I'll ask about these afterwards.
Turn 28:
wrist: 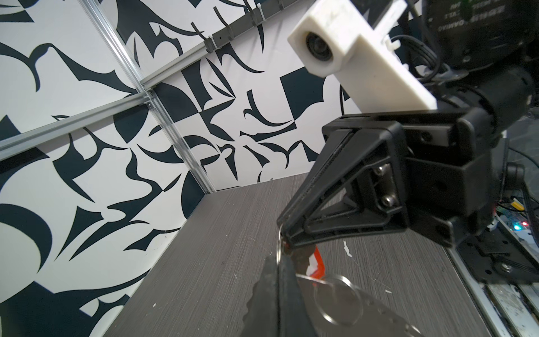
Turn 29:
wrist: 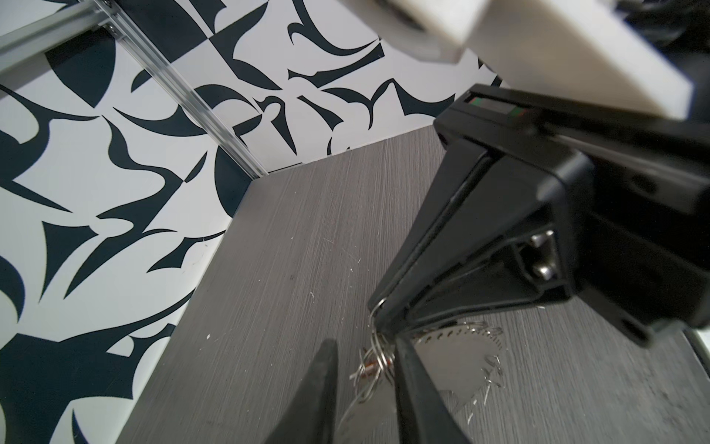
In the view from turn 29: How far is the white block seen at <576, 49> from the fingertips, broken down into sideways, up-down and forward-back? Should be 48 millimeters right, 94 millimeters up and 3 millimeters forward.
